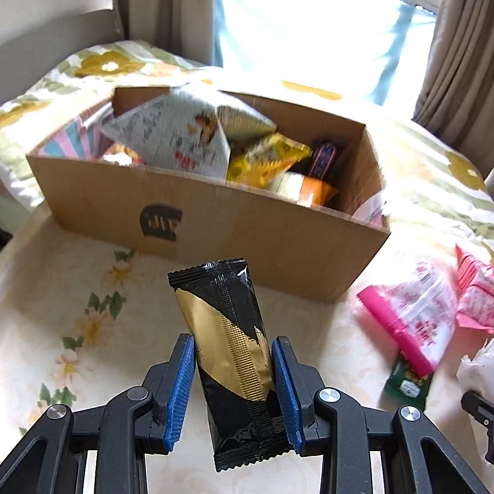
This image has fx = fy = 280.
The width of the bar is 1.2 in.
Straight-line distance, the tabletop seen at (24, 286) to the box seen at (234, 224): 8.7 in.
